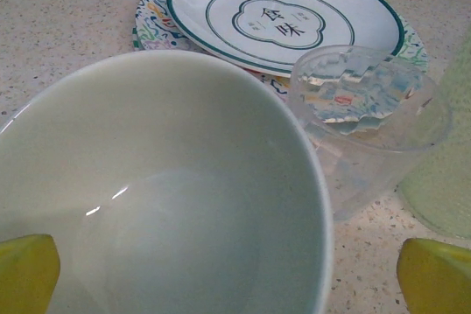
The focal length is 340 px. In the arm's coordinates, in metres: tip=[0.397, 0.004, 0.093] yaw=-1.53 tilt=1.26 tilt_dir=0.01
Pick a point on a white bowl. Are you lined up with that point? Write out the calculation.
White bowl: at (143, 202)
Going straight down, the gripper lands at: (217, 291)
Offset right in the picture: about -0.030 m
Offset up in the picture: about 0.031 m
Picture right, in the arm's axes = (cos(yaw), sin(yaw)) = (cos(-1.53), sin(-1.53)) = (0.041, -0.999)
Picture up, in the arm's axes = (-sin(yaw), cos(yaw)) = (0.999, 0.041)
Move = offset right * picture right + offset up * picture up = -0.030 * (0.041, -0.999) + 0.031 * (0.999, 0.041) = (0.030, 0.031) m
Target = tip + move = (0.397, 0.004) + (0.030, 0.031) = (0.427, 0.035) m
Distance to move = sqrt(0.030^2 + 0.031^2) = 0.043 m
Lined up (within 0.02 m)? 0.043 >= 0.02, so no
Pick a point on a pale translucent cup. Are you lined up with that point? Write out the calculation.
Pale translucent cup: at (462, 150)
Going straight down, the gripper lands at: (217, 291)
Offset right in the picture: about 0.121 m
Offset up in the picture: about 0.073 m
Picture right, in the arm's axes = (cos(yaw), sin(yaw)) = (cos(-1.53), sin(-1.53)) = (0.041, -0.999)
Picture up, in the arm's axes = (-sin(yaw), cos(yaw)) = (0.999, 0.041)
Move = offset right * picture right + offset up * picture up = 0.121 * (0.041, -0.999) + 0.073 * (0.999, 0.041) = (0.078, -0.118) m
Target = tip + move = (0.397, 0.004) + (0.078, -0.118) = (0.475, -0.114) m
Distance to move = sqrt(0.078^2 + (-0.118)^2) = 0.141 m
Lined up (within 0.02 m)? 0.141 >= 0.02, so no
